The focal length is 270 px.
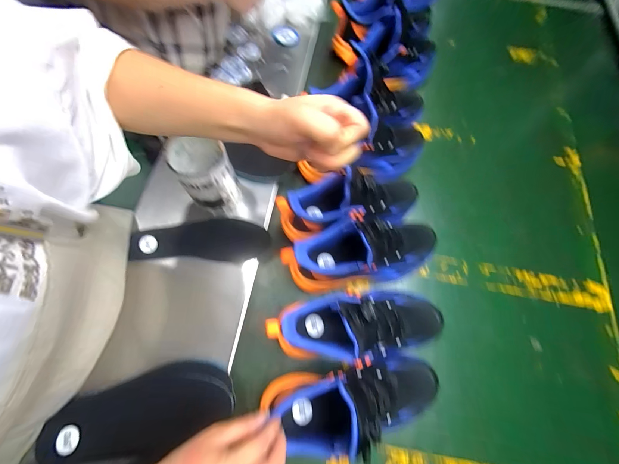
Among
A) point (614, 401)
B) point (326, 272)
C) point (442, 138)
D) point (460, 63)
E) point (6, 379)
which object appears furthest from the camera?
point (460, 63)

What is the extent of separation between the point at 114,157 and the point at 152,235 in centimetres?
21.6

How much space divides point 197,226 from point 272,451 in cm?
34.1

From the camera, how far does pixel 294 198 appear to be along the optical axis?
1.301ft

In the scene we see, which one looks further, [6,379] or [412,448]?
[412,448]

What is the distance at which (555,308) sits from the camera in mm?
465

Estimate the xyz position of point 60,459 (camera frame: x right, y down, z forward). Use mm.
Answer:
(-307, 281, 328)

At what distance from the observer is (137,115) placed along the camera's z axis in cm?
25.9

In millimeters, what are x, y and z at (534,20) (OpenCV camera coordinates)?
(688, -648, 815)

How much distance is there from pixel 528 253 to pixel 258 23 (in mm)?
787

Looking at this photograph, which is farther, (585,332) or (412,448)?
(585,332)

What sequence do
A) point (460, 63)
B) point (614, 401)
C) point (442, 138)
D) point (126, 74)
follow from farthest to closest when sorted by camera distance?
point (460, 63), point (442, 138), point (614, 401), point (126, 74)

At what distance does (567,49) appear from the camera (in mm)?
873

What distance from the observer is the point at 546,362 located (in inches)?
16.85

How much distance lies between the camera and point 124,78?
0.793 ft

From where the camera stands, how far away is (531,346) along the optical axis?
0.438 meters

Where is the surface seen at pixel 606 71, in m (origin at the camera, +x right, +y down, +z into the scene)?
(0.948, -0.513, 0.849)

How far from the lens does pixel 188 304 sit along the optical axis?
551 mm

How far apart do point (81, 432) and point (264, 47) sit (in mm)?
762

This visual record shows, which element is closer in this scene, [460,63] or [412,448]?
[412,448]

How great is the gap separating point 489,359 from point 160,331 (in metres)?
0.568

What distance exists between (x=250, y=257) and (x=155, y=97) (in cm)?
27.1

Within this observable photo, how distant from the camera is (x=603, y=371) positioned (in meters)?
0.429
